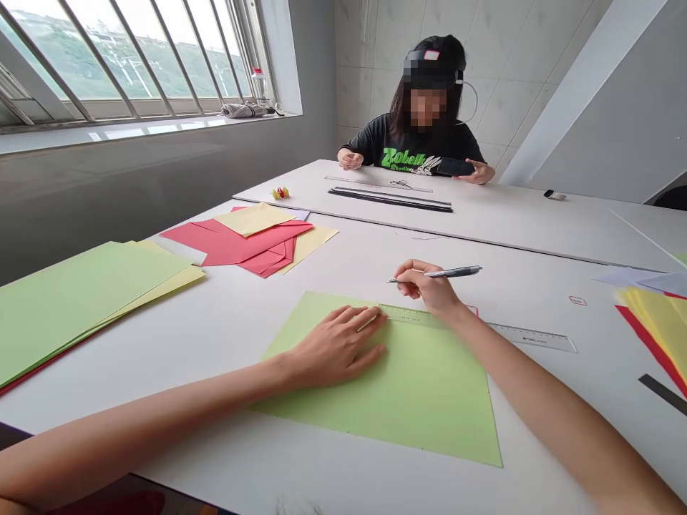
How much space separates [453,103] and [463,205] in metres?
0.465

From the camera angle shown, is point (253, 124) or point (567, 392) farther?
point (253, 124)

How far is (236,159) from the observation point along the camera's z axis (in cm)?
117.6

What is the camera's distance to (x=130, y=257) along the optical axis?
0.484 m

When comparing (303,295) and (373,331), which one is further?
(303,295)

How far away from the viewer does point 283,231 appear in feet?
1.831

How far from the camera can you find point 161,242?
0.530m

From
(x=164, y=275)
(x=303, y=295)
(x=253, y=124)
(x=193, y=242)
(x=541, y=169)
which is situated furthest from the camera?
(x=253, y=124)

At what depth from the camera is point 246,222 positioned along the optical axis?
59.7cm

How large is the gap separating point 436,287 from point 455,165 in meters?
0.620

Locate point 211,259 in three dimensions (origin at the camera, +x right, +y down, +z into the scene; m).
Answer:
(-0.256, 0.005, 0.485)

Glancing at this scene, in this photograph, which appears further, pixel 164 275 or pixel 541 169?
pixel 541 169

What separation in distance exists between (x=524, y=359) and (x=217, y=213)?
2.414 feet

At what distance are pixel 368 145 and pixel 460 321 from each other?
1.007 metres

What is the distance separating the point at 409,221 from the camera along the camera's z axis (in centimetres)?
59.3

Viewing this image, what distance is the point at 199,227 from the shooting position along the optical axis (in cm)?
58.2

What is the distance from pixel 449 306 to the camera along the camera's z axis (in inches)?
11.09

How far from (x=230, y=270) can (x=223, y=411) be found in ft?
0.949

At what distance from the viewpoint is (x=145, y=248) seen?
1.680 ft

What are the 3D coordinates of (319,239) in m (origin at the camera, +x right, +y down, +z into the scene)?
(-0.053, -0.056, 0.537)

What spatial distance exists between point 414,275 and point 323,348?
0.169 metres

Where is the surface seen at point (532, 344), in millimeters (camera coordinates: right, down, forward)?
(293, 180, 314)

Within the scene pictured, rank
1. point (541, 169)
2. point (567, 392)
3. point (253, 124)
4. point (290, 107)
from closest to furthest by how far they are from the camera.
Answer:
point (567, 392)
point (541, 169)
point (253, 124)
point (290, 107)
